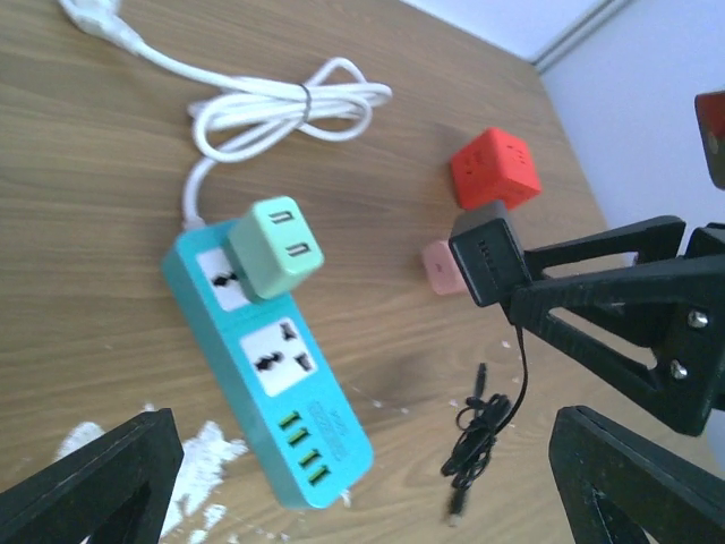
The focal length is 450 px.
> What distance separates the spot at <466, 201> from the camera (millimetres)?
436
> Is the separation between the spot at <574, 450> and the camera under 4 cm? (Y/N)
N.
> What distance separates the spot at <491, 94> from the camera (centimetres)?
59.0
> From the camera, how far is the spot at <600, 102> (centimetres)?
70.1
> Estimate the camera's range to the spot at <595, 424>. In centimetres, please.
8.1
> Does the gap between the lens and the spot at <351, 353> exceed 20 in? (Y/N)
N.
